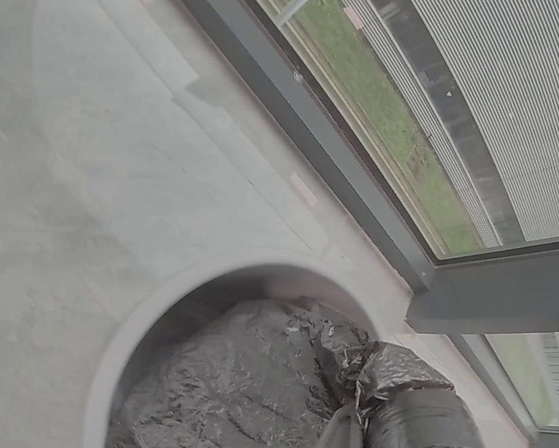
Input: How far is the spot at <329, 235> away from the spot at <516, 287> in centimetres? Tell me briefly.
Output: I get 37.5 centimetres.
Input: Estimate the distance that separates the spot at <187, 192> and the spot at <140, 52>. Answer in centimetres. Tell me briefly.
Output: Estimated: 20.8 centimetres.
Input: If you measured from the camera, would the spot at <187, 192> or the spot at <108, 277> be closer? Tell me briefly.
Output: The spot at <108, 277> is closest.
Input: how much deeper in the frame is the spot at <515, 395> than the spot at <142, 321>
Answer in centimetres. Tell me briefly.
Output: About 71.9 centimetres.
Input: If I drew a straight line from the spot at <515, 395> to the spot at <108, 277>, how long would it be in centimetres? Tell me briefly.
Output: It's about 136.3 centimetres.
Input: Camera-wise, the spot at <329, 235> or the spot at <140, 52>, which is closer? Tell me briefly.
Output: Going with the spot at <140, 52>.
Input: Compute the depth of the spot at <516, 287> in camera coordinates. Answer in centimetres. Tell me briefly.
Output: Looks like 45.2 centimetres.
